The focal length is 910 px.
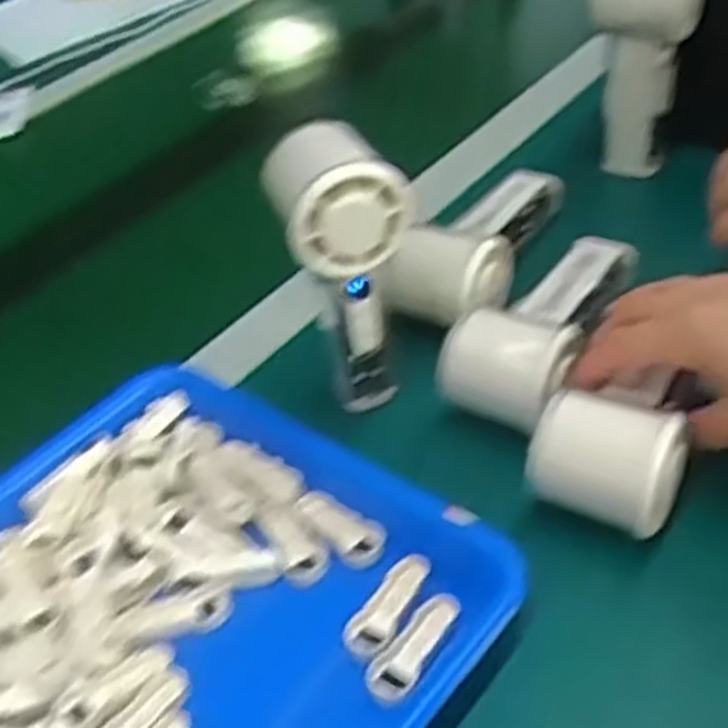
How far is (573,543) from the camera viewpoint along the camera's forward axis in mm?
421

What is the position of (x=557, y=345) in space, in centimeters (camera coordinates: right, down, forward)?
(9.5, -0.9, 45.0)

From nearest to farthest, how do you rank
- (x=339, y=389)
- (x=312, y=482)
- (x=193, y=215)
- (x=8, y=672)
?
1. (x=8, y=672)
2. (x=312, y=482)
3. (x=339, y=389)
4. (x=193, y=215)

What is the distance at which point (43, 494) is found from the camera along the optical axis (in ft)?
1.491

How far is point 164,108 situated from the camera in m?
0.840

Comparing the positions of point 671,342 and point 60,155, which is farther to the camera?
point 60,155

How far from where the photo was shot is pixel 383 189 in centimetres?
41.4

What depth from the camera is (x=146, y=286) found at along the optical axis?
68.8 cm

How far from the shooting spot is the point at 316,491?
1.482 ft

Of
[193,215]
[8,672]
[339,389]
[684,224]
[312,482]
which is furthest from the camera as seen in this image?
[193,215]

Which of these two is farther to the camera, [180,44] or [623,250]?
[180,44]

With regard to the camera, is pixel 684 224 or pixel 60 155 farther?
pixel 60 155

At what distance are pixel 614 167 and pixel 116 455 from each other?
405 mm

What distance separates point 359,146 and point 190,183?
34.8 cm

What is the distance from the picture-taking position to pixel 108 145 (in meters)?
0.796

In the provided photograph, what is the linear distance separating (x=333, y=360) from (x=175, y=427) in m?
0.094

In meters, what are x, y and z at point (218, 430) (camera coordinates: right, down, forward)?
(-0.078, 0.036, 0.488)

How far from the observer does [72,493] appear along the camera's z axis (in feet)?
1.489

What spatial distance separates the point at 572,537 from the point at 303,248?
18.3 centimetres

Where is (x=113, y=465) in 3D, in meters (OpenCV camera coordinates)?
(-0.126, 0.051, 0.457)

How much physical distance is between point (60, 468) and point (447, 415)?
0.203m

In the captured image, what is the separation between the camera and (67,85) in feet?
2.910

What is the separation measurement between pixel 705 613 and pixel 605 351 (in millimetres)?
124
